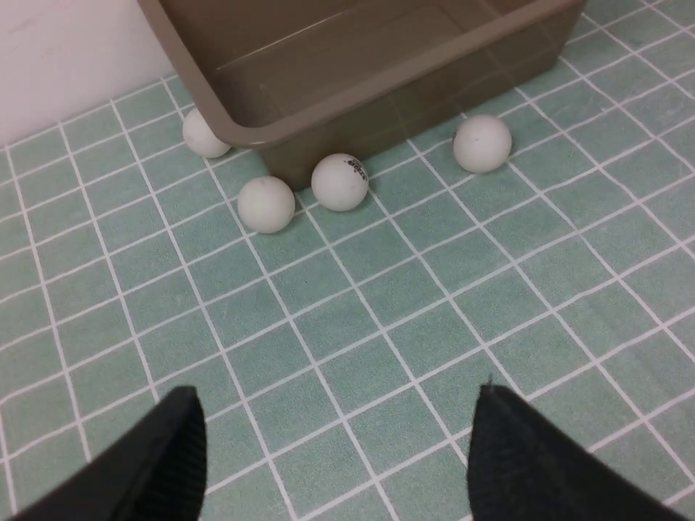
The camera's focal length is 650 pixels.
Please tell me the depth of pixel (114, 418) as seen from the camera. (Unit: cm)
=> 38.9 centimeters
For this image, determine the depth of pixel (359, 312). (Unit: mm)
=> 413 millimeters
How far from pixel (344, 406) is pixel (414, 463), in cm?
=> 5.1 centimeters
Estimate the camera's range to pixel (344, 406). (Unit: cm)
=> 37.8 centimeters
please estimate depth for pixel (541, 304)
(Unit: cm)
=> 40.3 centimeters
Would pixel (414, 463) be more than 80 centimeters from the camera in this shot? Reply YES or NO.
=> NO
